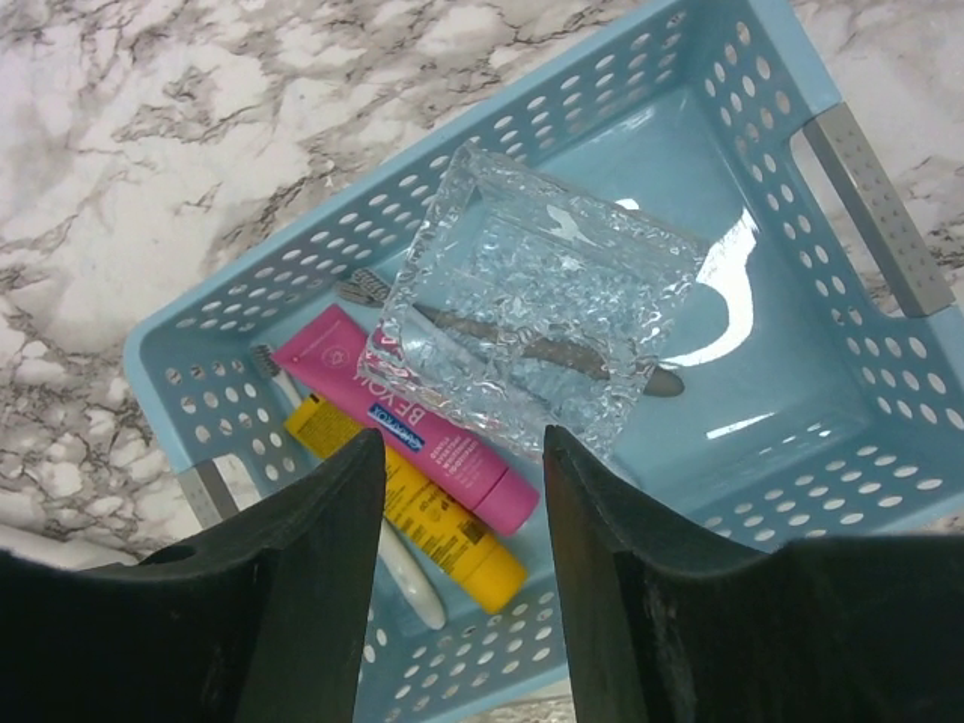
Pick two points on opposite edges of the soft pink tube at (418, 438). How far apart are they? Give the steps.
Physical size ≈ 15.0 cm
Edges: (302, 329), (517, 530)
Apparent size = √((517 - 302)² + (530 - 329)²) = 294 px
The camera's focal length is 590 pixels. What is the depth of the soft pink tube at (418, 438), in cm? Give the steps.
Distance from the camera = focal length × physical size / apparent size = 590 × 15.0 / 294 = 30.1 cm
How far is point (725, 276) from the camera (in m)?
0.285
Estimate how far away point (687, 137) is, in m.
0.283
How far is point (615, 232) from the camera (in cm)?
21.5
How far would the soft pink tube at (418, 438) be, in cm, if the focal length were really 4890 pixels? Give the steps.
Distance from the camera = focal length × physical size / apparent size = 4890 × 15.0 / 294 = 249.5 cm
